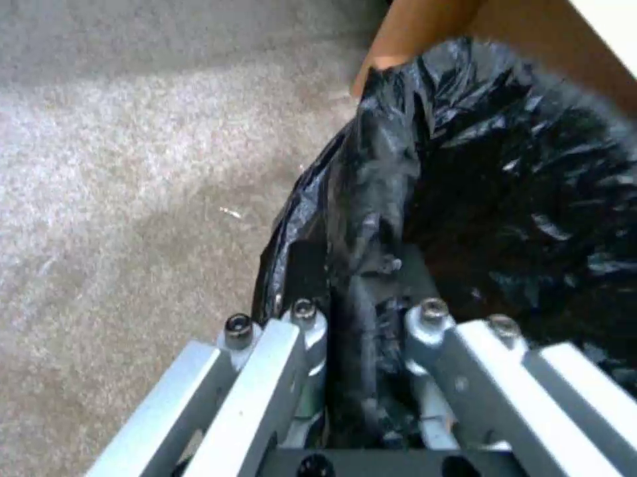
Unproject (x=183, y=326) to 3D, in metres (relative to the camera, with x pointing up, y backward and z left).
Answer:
(-0.067, -0.322, 0.133)

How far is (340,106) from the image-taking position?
57.9cm

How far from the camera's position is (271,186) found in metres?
0.44

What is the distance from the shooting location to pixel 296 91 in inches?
21.27

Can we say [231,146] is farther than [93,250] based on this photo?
Yes

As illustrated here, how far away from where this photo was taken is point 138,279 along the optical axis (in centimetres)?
32.1

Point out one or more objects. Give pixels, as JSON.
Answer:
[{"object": "black bag", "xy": [371, 199]}]

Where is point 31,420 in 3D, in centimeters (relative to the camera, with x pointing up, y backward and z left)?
(-10.6, -24.8, 22.1)

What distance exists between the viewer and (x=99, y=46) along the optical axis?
409 millimetres

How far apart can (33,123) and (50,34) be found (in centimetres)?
10.9

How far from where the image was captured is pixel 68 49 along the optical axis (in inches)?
15.31

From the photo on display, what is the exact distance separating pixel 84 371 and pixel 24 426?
0.04 meters

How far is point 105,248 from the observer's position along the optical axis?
31.8 centimetres

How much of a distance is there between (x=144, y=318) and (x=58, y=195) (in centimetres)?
12.9

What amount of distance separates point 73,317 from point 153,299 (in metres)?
0.07

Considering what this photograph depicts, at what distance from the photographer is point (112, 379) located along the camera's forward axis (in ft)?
0.92

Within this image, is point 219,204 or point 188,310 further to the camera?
point 219,204

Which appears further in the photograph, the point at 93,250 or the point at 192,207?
the point at 192,207
